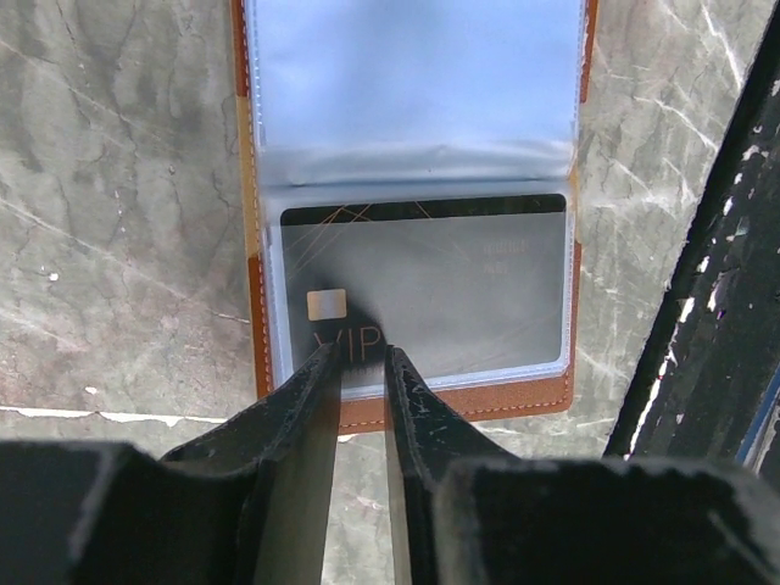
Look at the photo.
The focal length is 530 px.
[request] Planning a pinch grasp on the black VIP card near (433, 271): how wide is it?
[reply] 2.1 inches
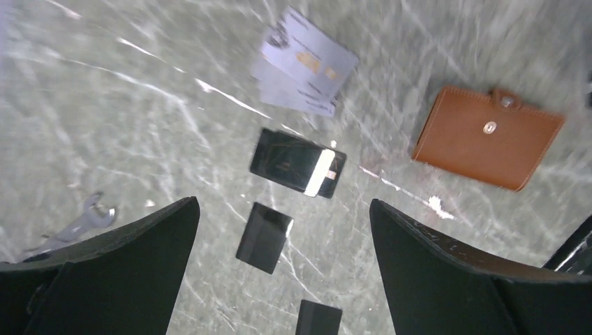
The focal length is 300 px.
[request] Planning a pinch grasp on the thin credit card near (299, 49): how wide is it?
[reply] 2.2 inches
